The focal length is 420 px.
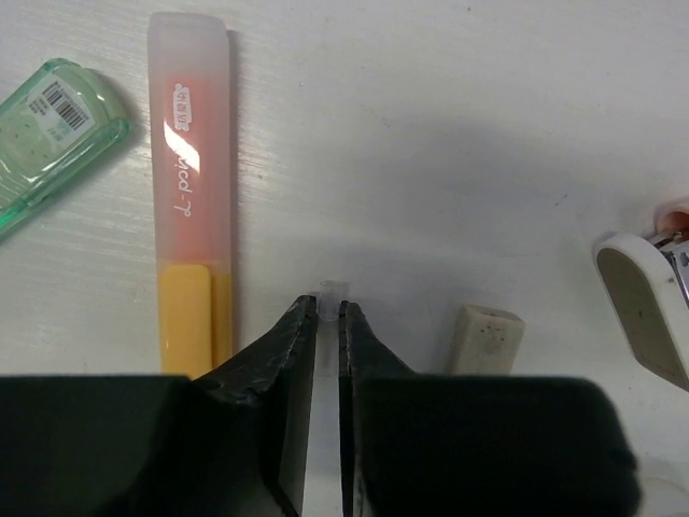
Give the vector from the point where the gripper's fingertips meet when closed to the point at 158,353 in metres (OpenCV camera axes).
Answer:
(-0.061, 0.016, 0.002)

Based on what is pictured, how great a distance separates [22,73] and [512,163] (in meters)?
0.161

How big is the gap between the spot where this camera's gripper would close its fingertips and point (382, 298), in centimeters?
2.0

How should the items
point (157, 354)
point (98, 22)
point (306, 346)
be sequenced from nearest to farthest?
point (306, 346) < point (98, 22) < point (157, 354)

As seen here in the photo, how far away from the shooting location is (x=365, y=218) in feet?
0.480

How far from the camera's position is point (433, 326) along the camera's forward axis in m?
0.156

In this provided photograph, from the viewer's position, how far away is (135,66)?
13.2 centimetres

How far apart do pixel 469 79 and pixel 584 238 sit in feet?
0.232

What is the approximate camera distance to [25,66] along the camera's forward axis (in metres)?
0.130

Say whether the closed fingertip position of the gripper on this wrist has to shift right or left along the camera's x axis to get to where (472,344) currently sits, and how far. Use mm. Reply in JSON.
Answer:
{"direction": "right", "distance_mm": 51}

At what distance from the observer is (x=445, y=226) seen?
149 millimetres

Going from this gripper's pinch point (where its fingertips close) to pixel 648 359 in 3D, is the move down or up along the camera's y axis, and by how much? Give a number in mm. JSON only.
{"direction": "down", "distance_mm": 19}

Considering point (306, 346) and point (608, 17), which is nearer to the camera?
point (306, 346)

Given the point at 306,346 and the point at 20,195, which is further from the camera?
the point at 20,195

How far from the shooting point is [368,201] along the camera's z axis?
5.72 inches

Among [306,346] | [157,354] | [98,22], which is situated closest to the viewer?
[306,346]

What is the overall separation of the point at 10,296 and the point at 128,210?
5.2 centimetres

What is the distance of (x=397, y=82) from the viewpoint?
5.44 inches

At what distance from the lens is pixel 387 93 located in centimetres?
13.9

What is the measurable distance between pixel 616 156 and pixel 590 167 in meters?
0.010

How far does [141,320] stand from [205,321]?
30 millimetres

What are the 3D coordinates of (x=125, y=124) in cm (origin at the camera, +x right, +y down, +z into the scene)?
(-6.8, -4.3, 13.1)

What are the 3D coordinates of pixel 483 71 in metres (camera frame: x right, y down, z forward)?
(0.046, -0.063, 0.139)

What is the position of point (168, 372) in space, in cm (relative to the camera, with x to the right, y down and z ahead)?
(-5.8, 3.6, 13.8)

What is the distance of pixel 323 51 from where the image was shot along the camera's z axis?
13.5 cm

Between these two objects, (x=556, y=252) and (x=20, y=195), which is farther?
(x=556, y=252)

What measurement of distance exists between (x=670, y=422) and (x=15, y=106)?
260 mm
